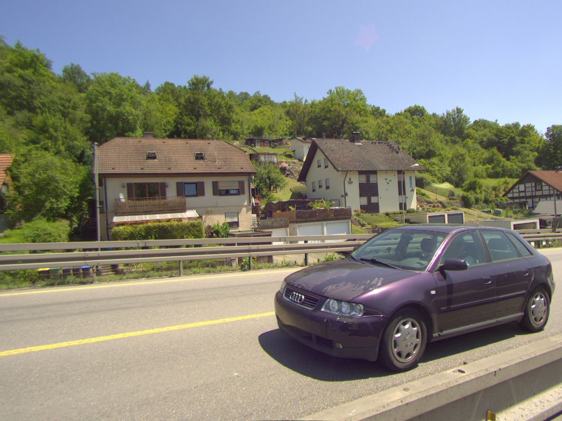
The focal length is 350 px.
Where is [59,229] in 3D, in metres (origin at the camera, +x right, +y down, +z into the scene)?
(-15.23, 1.28, 24.49)

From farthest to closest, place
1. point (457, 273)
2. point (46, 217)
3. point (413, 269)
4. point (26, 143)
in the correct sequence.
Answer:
point (26, 143)
point (46, 217)
point (413, 269)
point (457, 273)

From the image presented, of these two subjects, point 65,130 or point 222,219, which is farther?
point 65,130

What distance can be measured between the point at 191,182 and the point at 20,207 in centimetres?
1355

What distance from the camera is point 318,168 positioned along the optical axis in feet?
159

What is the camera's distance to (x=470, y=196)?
58.3 metres

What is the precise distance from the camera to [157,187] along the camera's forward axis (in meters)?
29.2

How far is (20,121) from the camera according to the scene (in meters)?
51.0

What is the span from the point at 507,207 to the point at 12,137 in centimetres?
7000

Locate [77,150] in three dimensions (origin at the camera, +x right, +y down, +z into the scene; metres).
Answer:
(-22.32, -6.37, 39.06)

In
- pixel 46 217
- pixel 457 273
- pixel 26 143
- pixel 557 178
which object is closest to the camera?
pixel 457 273

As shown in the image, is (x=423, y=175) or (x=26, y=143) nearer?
(x=26, y=143)

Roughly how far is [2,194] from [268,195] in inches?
969

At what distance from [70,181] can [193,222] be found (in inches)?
482

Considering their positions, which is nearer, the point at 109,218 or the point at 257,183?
the point at 109,218

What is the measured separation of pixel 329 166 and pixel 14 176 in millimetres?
32712

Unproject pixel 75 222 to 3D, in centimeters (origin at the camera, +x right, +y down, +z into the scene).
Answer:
(-1989, 116, 3439)

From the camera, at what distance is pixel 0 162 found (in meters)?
28.6

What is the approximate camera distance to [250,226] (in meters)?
31.8

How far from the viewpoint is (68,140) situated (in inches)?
1725

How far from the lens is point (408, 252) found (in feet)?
16.5

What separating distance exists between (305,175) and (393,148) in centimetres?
1351

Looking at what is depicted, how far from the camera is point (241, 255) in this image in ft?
34.9
